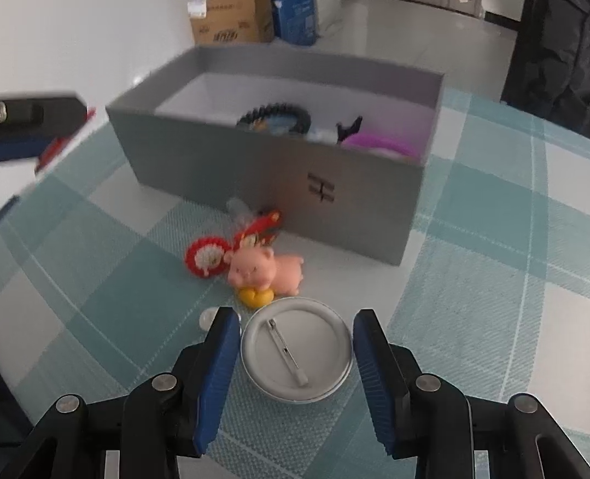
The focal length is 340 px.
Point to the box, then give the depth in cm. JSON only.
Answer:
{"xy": [235, 168], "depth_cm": 15.9}

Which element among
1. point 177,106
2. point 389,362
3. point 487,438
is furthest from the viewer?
point 177,106

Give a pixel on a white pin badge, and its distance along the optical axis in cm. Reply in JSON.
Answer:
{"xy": [296, 352], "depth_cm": 11.8}

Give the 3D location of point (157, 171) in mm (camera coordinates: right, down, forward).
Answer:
(-85, -41, 194)

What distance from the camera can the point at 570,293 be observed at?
0.137 metres

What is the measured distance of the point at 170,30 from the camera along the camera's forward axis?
991 millimetres

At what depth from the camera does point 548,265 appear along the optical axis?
0.493 ft

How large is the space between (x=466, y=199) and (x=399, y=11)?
2154mm

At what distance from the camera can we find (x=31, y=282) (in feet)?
0.555

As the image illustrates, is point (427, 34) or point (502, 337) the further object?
point (427, 34)

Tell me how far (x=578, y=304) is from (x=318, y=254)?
149 millimetres

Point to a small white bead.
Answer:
[209, 318]

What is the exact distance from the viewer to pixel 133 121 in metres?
0.166

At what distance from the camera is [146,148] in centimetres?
18.1

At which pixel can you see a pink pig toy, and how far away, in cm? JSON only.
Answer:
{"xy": [265, 269], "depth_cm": 14.3}

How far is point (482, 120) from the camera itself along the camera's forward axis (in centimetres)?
23.8

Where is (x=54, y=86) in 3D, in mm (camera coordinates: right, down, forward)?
(-718, -448, 737)

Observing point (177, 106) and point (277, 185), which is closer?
point (277, 185)

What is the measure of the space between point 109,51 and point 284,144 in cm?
107.8

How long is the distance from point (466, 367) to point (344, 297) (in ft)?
0.215

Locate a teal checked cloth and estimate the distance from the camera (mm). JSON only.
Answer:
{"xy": [508, 244], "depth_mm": 162}

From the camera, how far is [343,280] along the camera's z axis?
160 mm

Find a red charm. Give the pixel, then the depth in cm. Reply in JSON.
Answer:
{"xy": [208, 255], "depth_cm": 15.8}
